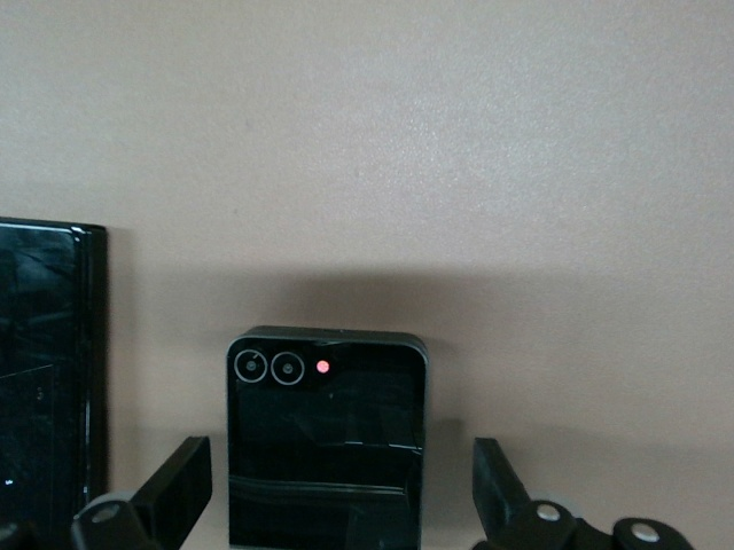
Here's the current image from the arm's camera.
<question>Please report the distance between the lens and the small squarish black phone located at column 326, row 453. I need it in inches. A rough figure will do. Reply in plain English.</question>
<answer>About 6 in.</answer>
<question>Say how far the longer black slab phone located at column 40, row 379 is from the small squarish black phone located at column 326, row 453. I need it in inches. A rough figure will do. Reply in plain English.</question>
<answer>Approximately 4 in.</answer>
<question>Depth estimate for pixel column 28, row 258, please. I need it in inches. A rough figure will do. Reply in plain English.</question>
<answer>Pixel column 28, row 258 sits about 6 in away.</answer>
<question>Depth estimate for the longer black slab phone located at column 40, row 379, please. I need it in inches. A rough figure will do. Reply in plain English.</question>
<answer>The camera is 7 in from the longer black slab phone located at column 40, row 379.</answer>
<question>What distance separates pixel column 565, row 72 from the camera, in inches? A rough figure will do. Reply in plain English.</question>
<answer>Pixel column 565, row 72 sits about 6 in away.</answer>
